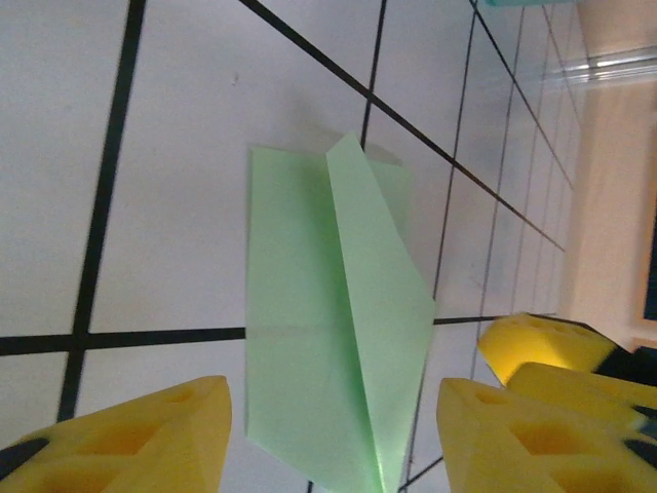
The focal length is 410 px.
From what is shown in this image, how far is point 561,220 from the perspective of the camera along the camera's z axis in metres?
0.585

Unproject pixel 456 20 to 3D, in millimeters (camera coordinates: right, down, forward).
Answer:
(76, -133, 235)

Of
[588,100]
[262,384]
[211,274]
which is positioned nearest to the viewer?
[211,274]

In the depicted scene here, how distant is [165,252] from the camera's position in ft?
0.353

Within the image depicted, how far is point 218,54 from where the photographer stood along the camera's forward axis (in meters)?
0.114

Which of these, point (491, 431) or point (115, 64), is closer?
point (491, 431)

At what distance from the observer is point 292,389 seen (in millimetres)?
154

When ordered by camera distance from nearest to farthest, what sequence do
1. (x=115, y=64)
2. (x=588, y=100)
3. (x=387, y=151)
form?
(x=115, y=64) → (x=387, y=151) → (x=588, y=100)

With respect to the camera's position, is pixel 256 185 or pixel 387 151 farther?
pixel 387 151

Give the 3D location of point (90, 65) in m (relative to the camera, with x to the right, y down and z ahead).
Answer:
(-0.052, -0.041, 0.089)

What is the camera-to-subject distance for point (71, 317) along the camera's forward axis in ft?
0.299

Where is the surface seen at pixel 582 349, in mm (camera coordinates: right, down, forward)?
(120, 47, 189)

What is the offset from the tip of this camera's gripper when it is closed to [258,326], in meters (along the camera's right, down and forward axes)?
(-0.024, -0.008, 0.043)

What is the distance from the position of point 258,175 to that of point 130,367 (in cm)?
6.6

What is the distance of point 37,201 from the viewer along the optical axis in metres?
0.084

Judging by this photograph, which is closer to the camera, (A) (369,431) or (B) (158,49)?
(B) (158,49)

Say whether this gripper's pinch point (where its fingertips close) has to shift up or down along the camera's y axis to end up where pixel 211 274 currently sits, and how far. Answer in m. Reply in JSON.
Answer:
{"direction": "up", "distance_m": 0.027}

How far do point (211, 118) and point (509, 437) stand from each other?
0.104 meters

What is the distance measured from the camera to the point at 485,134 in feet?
0.961

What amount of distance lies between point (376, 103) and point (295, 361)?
11.4 cm

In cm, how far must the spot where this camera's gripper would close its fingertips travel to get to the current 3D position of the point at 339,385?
8.9

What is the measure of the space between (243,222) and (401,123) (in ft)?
0.356

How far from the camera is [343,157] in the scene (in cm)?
15.9

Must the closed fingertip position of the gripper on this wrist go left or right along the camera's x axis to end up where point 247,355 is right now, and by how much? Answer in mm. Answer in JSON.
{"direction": "left", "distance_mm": 27}

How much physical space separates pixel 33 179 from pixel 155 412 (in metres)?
0.054

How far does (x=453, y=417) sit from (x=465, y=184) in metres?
0.216

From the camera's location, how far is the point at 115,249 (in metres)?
0.097
